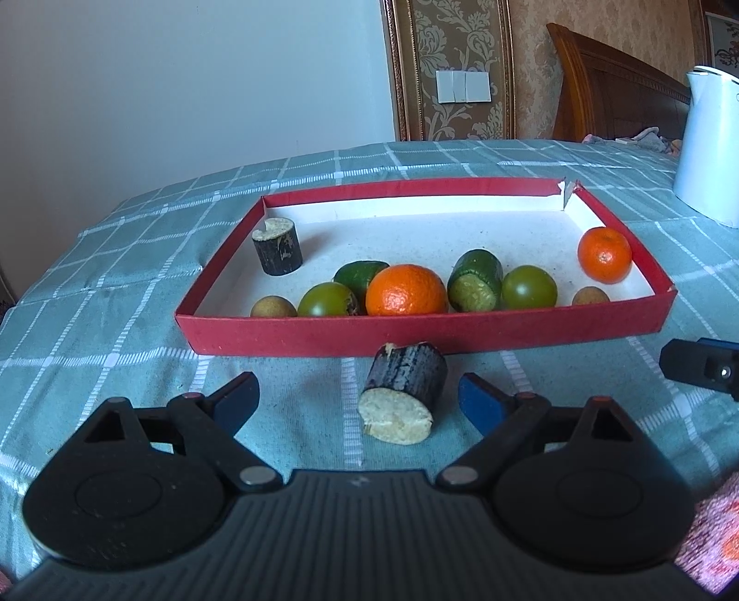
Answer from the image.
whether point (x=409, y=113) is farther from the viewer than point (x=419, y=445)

yes

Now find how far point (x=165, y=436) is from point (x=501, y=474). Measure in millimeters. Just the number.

89

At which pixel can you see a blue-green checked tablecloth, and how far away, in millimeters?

(x=116, y=296), 274 millimeters

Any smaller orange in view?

yes

